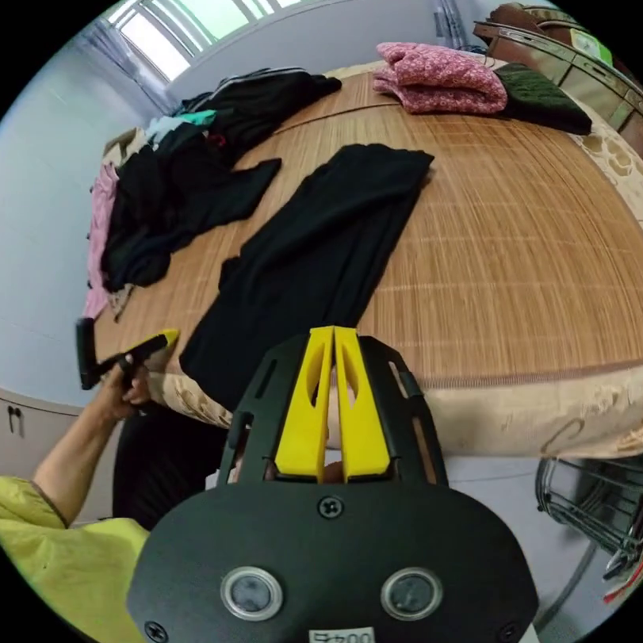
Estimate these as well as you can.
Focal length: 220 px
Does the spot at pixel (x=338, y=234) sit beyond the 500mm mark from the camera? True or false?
false
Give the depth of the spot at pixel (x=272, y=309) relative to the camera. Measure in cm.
roughly 30.5cm
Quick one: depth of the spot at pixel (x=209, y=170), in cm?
roughly 50.8cm
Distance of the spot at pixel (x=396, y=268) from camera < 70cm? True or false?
true
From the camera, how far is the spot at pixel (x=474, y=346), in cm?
roughly 20.7cm
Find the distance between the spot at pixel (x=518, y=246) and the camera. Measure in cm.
roughly 22.3cm
